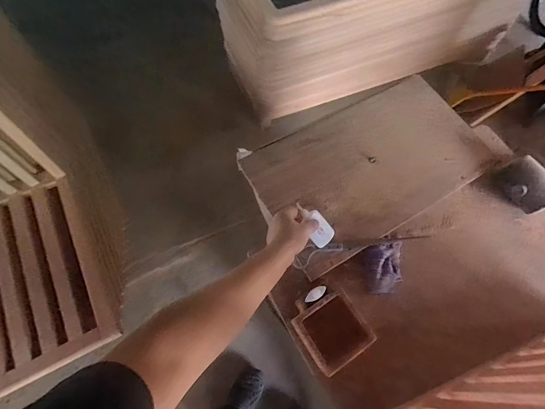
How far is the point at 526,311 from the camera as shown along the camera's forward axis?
655 mm

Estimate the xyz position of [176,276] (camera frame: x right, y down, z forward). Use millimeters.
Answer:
(-407, 307, 1327)

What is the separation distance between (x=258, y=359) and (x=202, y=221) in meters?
0.739

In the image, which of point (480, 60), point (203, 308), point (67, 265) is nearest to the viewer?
point (203, 308)

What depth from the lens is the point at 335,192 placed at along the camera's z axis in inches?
28.72

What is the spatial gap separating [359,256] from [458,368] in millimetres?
297

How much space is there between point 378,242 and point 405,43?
1.246 meters

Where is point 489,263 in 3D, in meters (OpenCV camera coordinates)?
(0.523, 0.142, 0.703)

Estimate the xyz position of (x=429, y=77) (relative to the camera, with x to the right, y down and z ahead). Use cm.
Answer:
(88.9, -71.7, 167.5)

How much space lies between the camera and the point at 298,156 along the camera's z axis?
794mm

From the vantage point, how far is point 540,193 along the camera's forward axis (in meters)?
0.677

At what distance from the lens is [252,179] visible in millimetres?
744

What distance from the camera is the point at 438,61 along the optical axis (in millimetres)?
1607

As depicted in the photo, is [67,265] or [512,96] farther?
[512,96]

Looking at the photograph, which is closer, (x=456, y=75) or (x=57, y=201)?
(x=57, y=201)

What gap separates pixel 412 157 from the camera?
761 millimetres

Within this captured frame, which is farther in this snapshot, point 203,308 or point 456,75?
point 456,75

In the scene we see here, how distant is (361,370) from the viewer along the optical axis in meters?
0.630

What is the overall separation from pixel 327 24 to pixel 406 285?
3.799ft

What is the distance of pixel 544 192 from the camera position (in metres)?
0.673

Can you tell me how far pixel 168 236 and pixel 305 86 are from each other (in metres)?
1.019

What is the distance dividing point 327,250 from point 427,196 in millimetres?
295

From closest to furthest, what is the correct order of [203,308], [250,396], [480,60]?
[203,308], [250,396], [480,60]
